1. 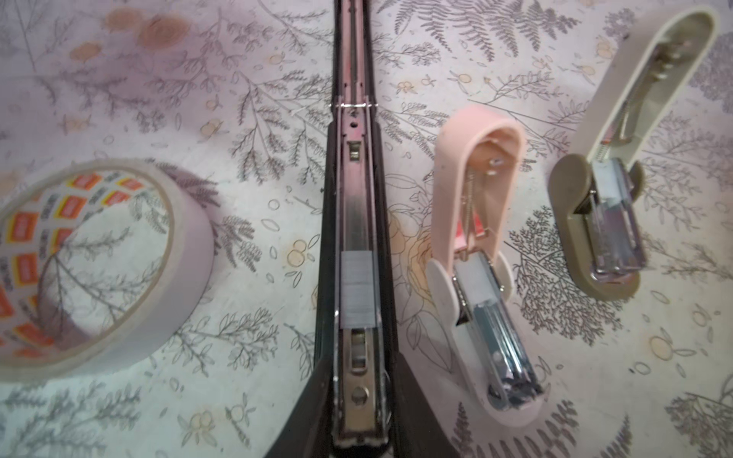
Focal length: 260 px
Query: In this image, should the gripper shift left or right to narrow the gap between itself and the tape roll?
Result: left
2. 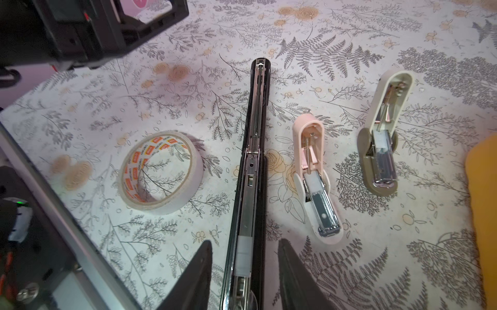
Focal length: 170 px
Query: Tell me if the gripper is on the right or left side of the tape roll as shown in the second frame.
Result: right
